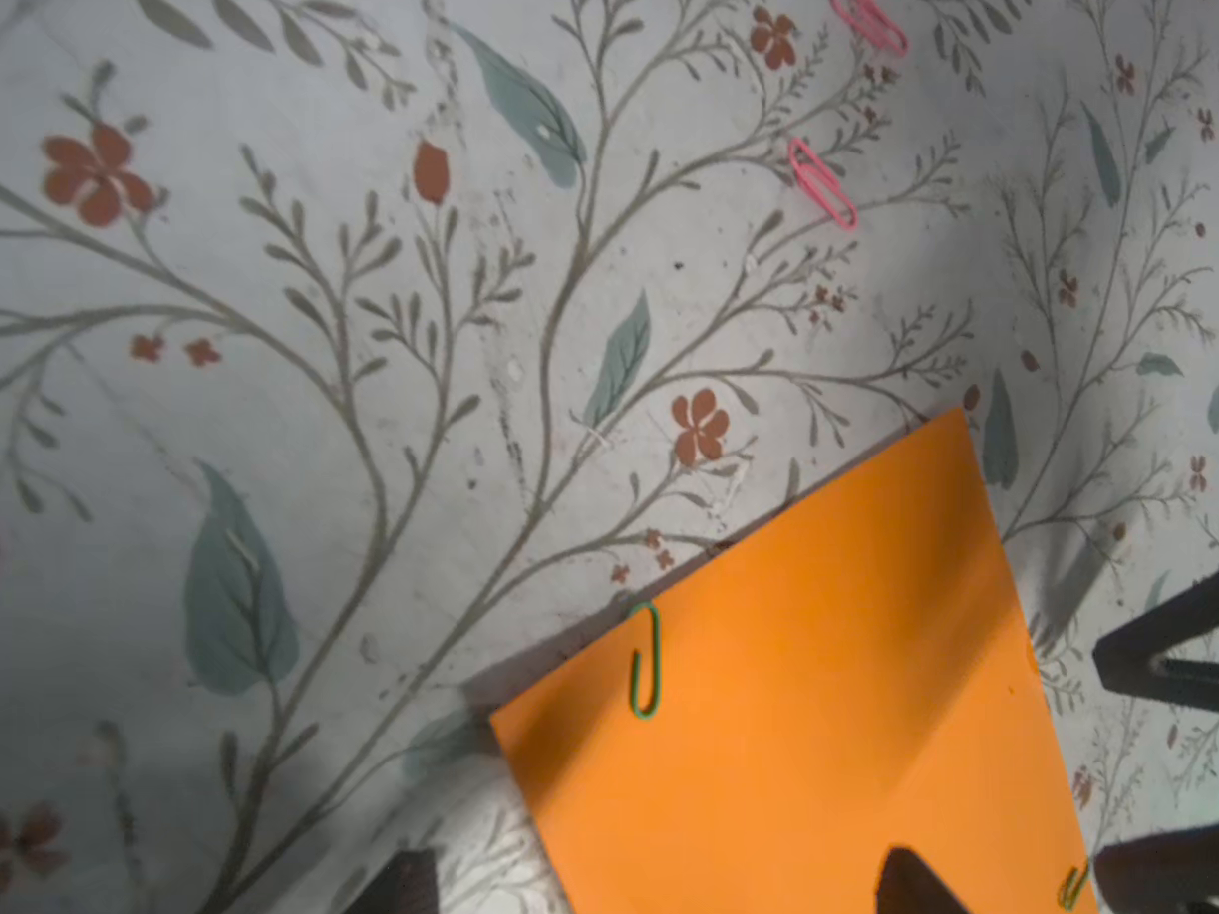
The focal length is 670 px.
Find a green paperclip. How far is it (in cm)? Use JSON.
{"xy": [646, 714], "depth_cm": 13.8}
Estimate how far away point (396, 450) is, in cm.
11.5
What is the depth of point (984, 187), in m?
0.198
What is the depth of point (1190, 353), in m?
0.260
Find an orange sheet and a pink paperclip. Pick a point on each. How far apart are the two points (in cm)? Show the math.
Orange sheet: at (845, 731), depth ≈ 16.5 cm
Pink paperclip: at (812, 173), depth ≈ 16.4 cm
Gap in the image plane ≈ 12.8 cm
Depth gap = 16.5 - 16.4 = 0.1 cm
Distance = √(gap in the image plane² + depth gap²) = √(12.8² + 0.1²) = 12.8 cm
